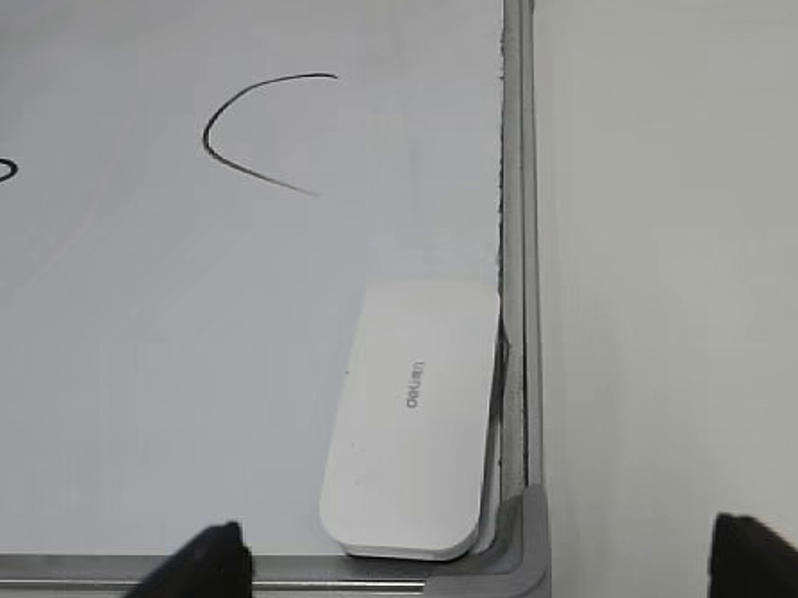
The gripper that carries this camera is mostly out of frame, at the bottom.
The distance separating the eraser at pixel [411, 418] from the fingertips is 21.7 centimeters.
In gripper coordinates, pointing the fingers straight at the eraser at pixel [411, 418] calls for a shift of 2.1 centimeters left and 7.4 centimeters down.
